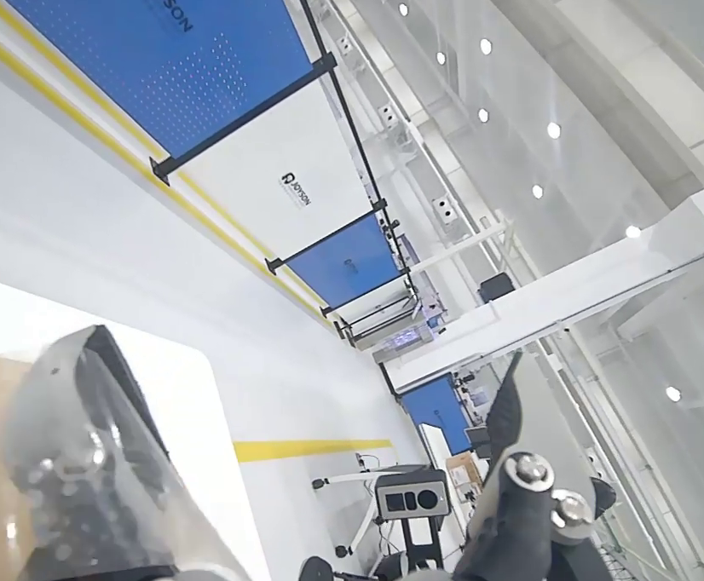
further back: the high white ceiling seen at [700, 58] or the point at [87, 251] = high white ceiling seen at [700, 58]
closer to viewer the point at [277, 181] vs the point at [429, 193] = point at [277, 181]
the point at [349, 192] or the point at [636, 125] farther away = point at [636, 125]
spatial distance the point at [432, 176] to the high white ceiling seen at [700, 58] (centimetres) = 375
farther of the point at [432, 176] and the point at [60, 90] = point at [432, 176]
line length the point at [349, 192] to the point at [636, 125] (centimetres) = 501
